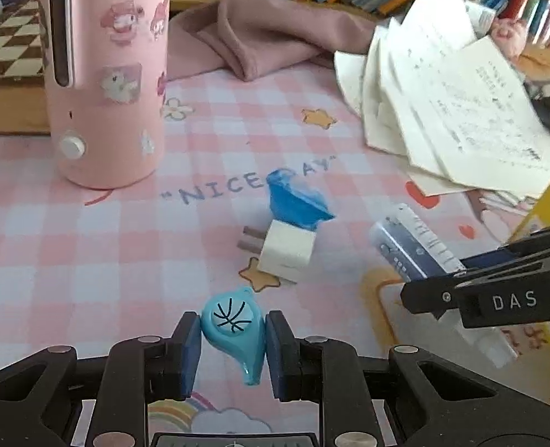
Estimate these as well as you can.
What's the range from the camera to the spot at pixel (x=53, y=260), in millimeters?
Maybe 228 millimeters.

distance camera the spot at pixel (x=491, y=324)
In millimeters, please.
Estimated at 142 millimeters.

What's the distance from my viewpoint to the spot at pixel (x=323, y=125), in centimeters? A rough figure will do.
Its depth is about 39 centimeters.

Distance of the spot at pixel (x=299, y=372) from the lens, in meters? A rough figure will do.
Close to 0.10 meters.

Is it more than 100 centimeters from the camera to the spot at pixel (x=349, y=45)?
nope

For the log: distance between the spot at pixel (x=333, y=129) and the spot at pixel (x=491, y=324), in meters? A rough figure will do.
They're about 0.28 meters apart.

